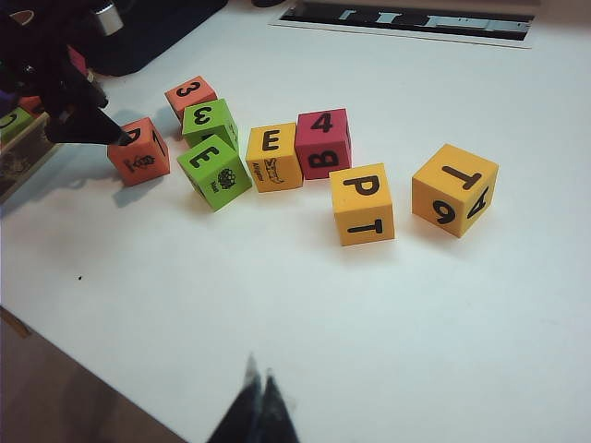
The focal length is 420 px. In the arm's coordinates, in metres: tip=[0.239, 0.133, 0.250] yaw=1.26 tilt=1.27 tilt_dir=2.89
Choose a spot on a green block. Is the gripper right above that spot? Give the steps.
Green block: at (212, 165)
Going straight down, the gripper lands: below the picture
Offset right in the picture ≈ -0.125 m
Offset up in the picture ≈ 0.287 m
Picture right, in the arm's axes = (cos(yaw), sin(yaw)) = (cos(1.26), sin(1.26)) = (0.306, 0.952)
Picture up, in the arm's axes = (-sin(yaw), cos(yaw)) = (-0.952, 0.306)
Move = offset right · picture right + offset up · picture up = -0.125 · (0.306, 0.952) + 0.287 · (-0.952, 0.306) = (-0.311, -0.031) m
Target = tip + move = (0.239, 0.133) + (-0.311, -0.031) = (-0.072, 0.102) m
Distance to move = √((-0.311)² + (-0.031)²) = 0.313 m
Lined up (within 0.02 m)? 0.313 ≥ 0.02, so no
